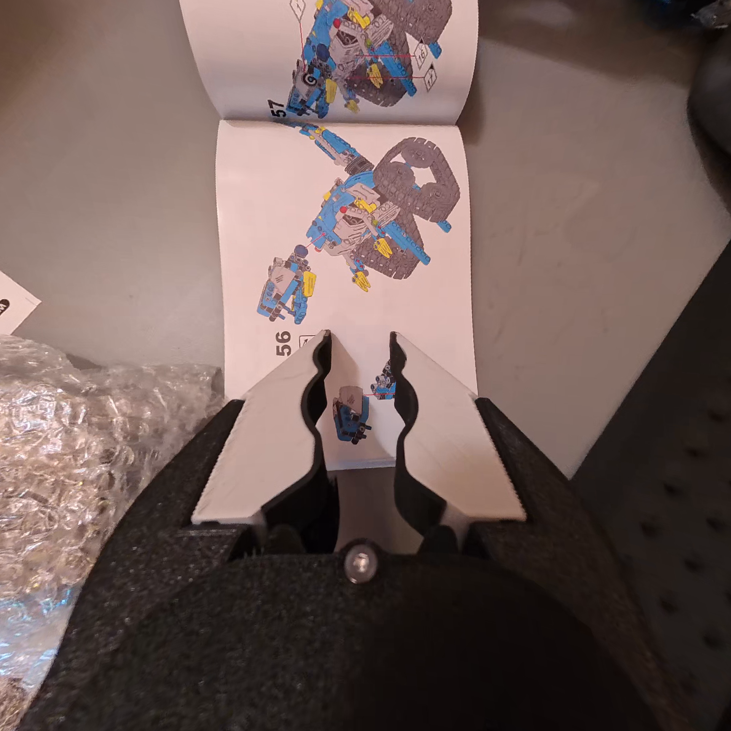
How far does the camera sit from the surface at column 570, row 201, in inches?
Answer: 6.9
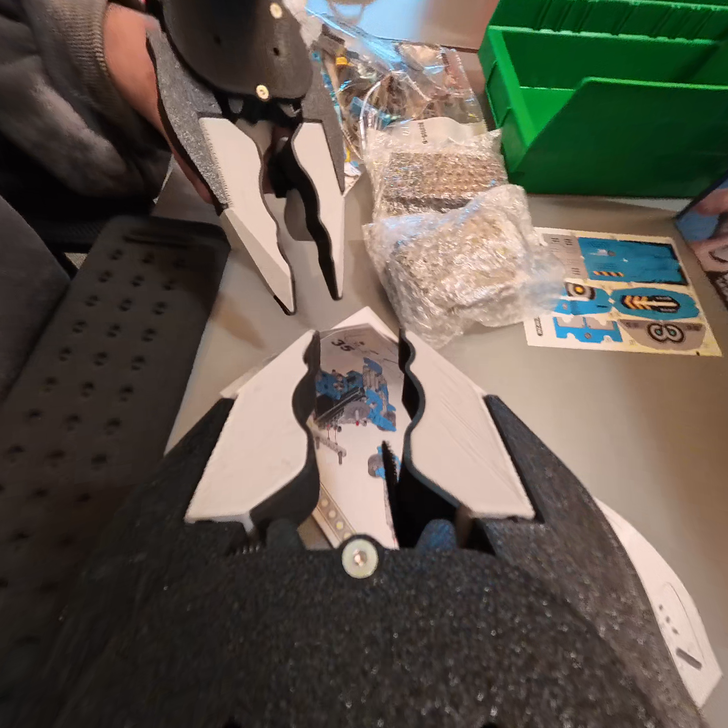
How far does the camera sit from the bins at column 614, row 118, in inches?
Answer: 9.6
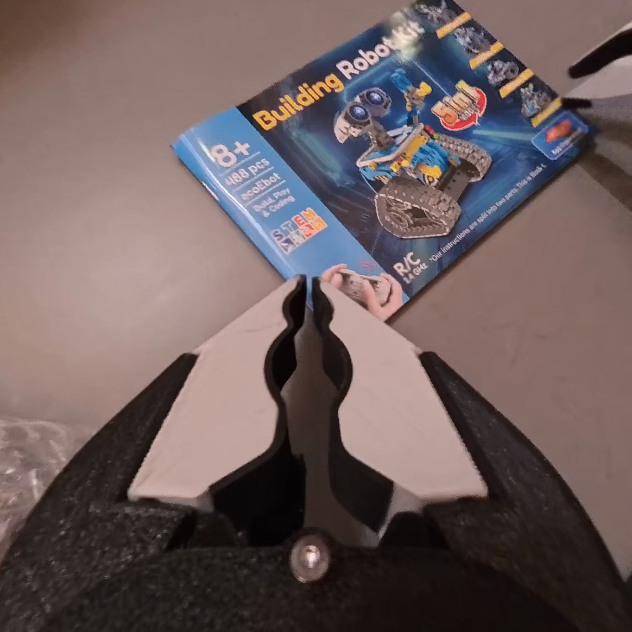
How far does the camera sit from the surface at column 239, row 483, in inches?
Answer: 2.6
